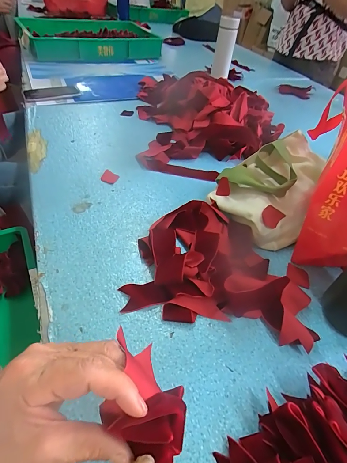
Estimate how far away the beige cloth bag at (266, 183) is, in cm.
50.5
